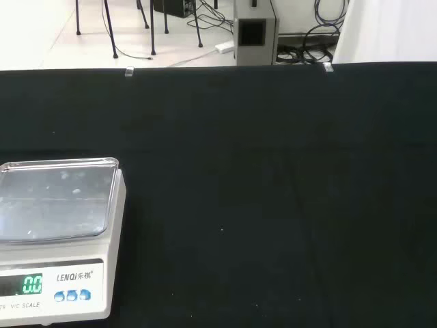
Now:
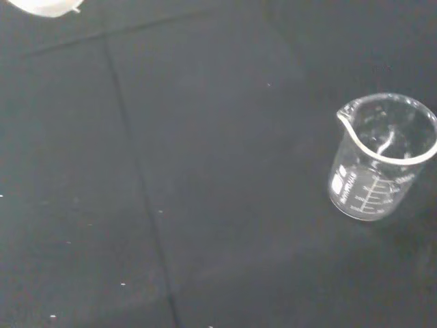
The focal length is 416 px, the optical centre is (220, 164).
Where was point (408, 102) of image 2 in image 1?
out of view
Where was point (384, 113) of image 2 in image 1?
out of view
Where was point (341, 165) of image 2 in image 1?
out of view
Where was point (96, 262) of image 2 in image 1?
[284, 283]
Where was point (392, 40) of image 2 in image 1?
out of view
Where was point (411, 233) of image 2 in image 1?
out of view
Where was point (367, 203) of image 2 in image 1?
out of view
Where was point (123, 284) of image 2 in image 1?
[301, 300]
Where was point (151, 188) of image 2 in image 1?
[319, 249]
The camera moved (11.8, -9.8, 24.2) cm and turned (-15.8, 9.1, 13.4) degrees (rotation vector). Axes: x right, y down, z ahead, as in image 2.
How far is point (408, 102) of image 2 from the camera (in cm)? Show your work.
In image 1: out of view, so can't triangulate
Depth ≈ 32.7 cm
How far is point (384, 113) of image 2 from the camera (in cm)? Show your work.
In image 1: out of view, so can't triangulate
Depth ≈ 34.0 cm
